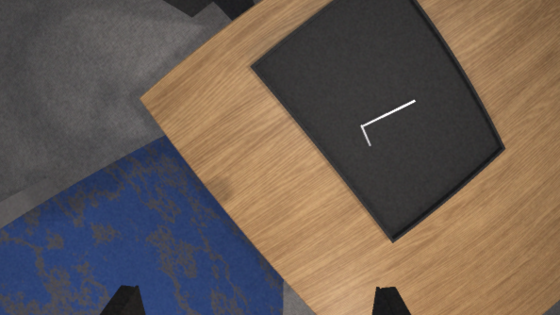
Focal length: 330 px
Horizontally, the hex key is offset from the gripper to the right.
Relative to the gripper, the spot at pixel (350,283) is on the right.
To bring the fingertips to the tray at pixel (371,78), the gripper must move 0.107 metres right, 0.103 metres up and 0.218 metres forward.
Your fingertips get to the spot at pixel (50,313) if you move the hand 0.307 metres left, 0.192 metres down and 0.178 metres forward.
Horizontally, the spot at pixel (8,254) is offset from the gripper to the left.
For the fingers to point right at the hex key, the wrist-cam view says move up.
